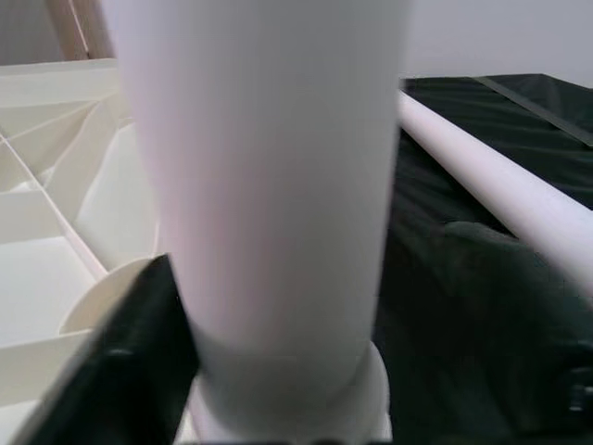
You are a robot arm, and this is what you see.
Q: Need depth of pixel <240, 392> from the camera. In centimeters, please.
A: ~6.6 cm
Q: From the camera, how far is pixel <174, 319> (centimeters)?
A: ~6.3 cm
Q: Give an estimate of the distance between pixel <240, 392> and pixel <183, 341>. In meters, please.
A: ~0.013 m
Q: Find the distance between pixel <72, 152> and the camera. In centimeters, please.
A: ~21.9 cm
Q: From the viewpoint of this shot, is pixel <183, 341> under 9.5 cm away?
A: Yes
